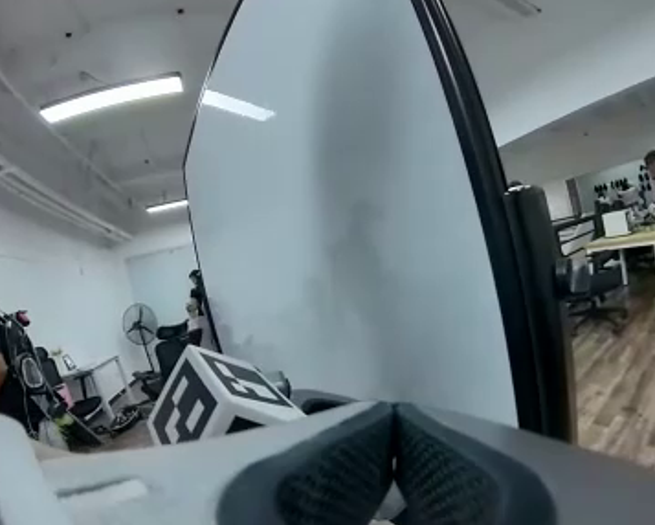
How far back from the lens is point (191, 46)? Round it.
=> 2.4 m
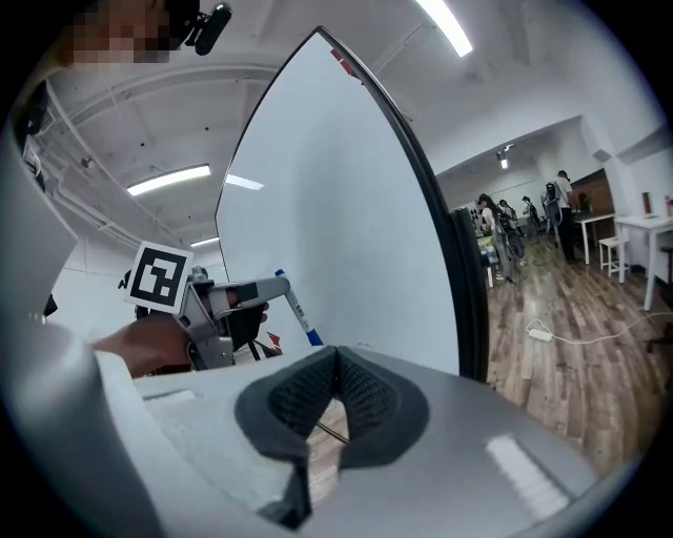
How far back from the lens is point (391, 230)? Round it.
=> 0.2 m
